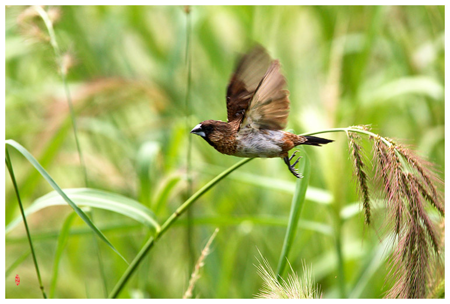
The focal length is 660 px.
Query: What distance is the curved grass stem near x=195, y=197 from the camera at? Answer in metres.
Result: 0.466m.
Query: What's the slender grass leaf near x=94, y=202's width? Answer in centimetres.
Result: 1.4cm.
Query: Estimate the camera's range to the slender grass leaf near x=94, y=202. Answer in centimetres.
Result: 54.3cm.
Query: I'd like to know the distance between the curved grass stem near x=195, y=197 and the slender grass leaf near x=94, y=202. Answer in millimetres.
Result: 116mm.
